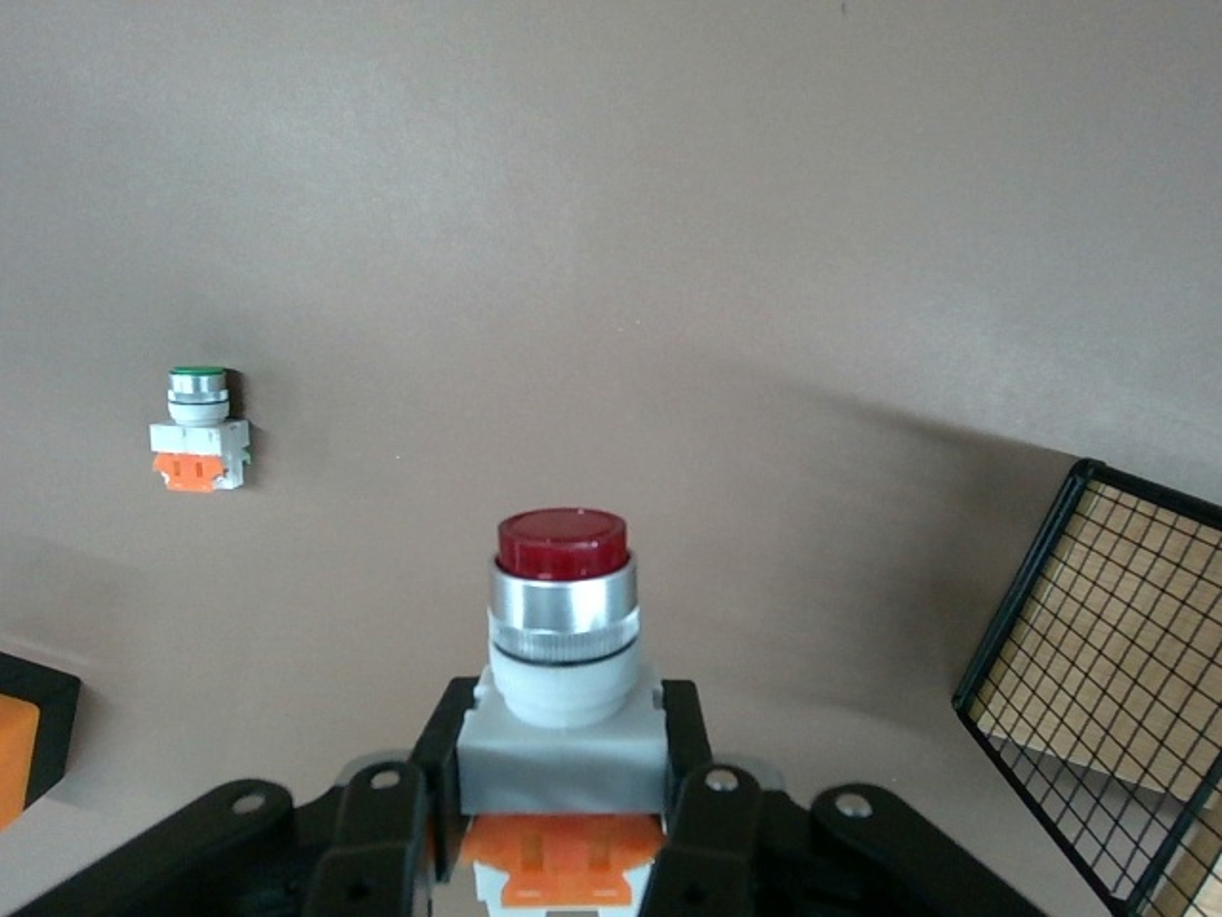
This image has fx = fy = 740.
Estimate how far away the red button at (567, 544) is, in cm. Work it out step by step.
Actual span ≈ 2.2 cm
Edges: (499, 544), (625, 544)
Span in the image = 625 − 499 = 126 px
Distance from the camera = focal length × actual span / span in the image = 740 × 2.2 / 126 = 12.9 cm
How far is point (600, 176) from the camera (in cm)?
36.5
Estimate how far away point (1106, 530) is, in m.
0.361
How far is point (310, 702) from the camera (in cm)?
44.0
